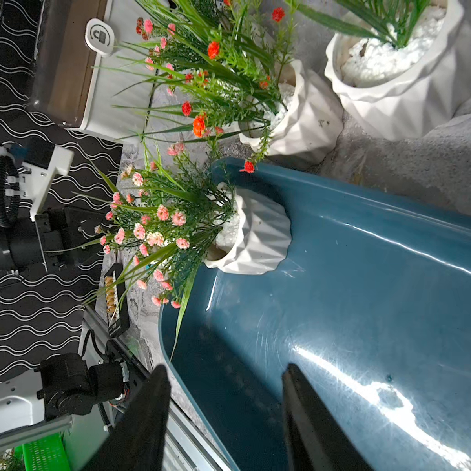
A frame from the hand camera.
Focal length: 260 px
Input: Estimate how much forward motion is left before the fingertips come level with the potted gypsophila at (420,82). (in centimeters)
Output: About 13.4 centimeters
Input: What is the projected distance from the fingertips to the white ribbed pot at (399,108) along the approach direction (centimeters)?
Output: About 14.6 centimeters
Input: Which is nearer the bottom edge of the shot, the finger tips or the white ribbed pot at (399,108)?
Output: The finger tips
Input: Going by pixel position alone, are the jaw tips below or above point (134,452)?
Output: Above
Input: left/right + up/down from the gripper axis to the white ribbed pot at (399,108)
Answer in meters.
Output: Right: 0.123 meters and up: 0.077 meters
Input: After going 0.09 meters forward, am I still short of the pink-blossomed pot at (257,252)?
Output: Yes
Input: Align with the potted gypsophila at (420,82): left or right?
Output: Right
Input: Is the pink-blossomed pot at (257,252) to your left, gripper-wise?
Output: No
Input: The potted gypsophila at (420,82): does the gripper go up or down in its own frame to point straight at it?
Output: Up
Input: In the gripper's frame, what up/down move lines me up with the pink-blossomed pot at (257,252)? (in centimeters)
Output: Down: 5.1 centimeters
